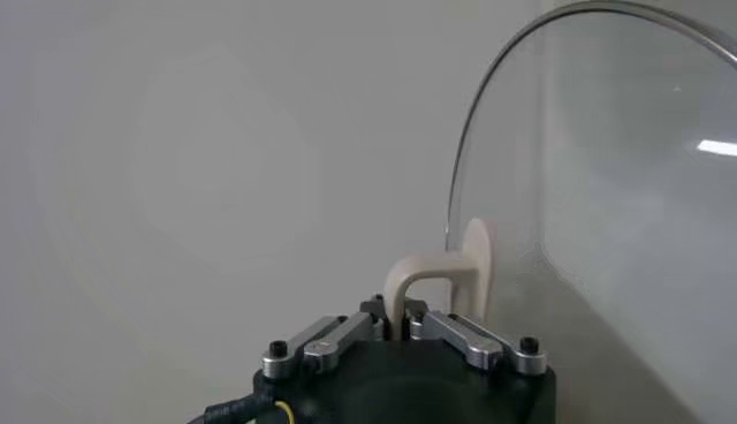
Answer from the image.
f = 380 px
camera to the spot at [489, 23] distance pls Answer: That's 0.554 m.
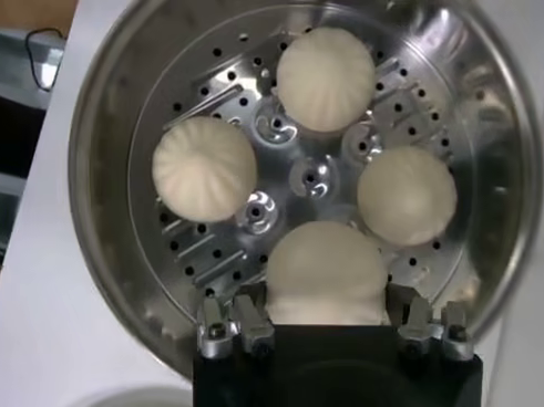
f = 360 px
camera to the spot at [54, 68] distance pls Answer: That's 1.009 m.
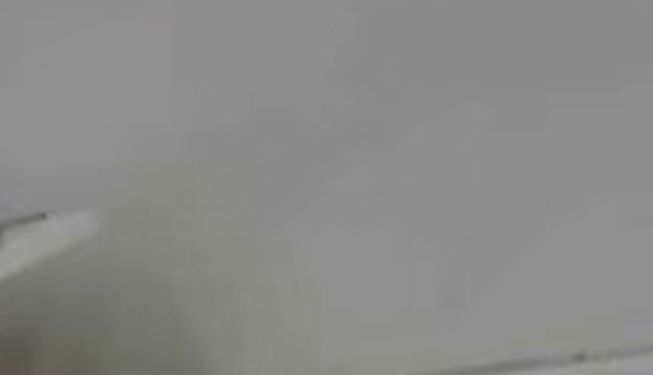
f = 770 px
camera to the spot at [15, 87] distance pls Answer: That's 0.727 m.
